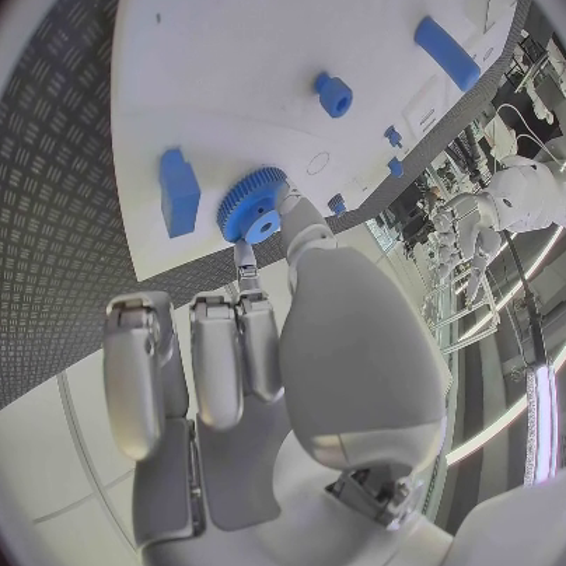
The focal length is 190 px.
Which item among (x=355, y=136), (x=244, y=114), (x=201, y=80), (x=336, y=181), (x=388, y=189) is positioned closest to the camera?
(x=201, y=80)

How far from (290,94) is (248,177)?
5.0 centimetres

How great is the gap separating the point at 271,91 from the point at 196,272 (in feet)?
0.56

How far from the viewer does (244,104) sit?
0.229 ft

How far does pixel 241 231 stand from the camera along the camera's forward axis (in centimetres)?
13.1

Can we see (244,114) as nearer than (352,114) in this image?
Yes

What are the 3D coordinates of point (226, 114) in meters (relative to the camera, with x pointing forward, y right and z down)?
(0.070, -0.026, -0.060)

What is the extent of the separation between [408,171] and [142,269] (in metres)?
0.56

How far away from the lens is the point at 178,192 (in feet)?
0.21

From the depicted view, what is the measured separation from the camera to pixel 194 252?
0.511ft

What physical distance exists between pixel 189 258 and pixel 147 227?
2.54 inches

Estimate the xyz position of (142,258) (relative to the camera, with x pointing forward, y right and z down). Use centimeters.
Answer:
(11.3, -9.9, -1.3)

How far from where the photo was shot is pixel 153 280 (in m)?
0.15

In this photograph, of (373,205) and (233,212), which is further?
(373,205)

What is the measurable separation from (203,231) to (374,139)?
0.19m

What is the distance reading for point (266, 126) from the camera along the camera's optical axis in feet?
0.29

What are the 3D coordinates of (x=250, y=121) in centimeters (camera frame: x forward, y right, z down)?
(8.0, -1.7, -6.4)

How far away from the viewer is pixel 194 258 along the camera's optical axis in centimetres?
16.4

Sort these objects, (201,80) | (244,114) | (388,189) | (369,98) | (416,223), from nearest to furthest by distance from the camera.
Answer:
1. (201,80)
2. (244,114)
3. (369,98)
4. (388,189)
5. (416,223)

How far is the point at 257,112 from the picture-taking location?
77 mm

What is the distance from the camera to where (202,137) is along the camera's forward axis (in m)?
0.07

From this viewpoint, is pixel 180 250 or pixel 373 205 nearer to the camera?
pixel 180 250

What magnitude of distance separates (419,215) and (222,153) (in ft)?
6.76
